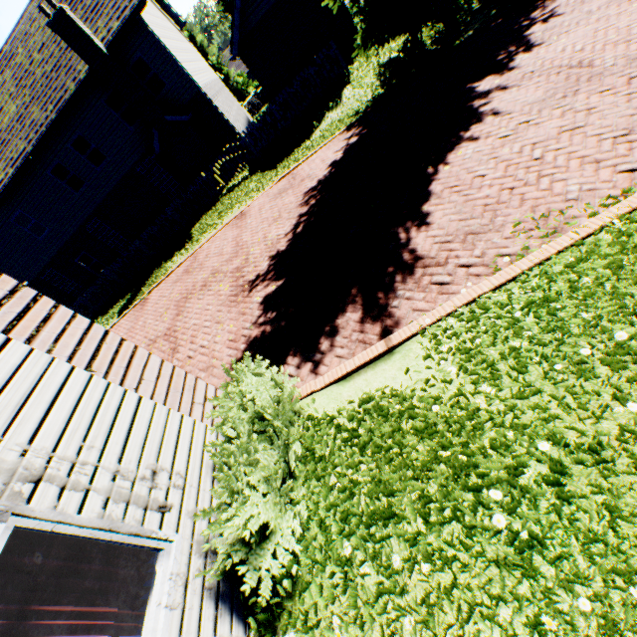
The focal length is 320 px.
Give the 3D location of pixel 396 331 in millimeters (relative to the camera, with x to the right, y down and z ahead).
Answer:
(1054, 181, 4297)

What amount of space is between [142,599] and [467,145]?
8.23 m

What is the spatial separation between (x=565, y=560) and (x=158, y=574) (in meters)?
3.01

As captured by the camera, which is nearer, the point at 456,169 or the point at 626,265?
the point at 626,265

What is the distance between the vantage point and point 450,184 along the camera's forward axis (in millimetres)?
5867

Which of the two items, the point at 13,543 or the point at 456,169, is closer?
the point at 13,543

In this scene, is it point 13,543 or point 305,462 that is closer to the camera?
point 13,543

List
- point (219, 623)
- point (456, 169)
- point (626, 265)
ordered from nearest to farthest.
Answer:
point (219, 623)
point (626, 265)
point (456, 169)

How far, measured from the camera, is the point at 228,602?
282 cm

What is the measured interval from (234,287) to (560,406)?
738 centimetres

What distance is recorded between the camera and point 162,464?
3061 millimetres

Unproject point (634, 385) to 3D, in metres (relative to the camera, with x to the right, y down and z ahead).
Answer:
(2.61, 0.55, 2.63)

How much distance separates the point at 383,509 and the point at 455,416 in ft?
3.94

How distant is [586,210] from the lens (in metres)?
3.96

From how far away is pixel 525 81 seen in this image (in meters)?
6.84

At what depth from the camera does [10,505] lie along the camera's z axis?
2062 mm

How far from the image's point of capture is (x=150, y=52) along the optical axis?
579 inches

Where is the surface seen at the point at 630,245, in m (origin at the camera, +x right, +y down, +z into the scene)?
(3.28, -0.77, 3.35)

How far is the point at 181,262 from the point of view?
43.7 ft

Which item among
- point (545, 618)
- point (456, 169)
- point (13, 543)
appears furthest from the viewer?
point (456, 169)

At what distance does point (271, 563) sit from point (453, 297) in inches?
141

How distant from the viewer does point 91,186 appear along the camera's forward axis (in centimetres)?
1772

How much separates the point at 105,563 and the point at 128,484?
0.64 metres
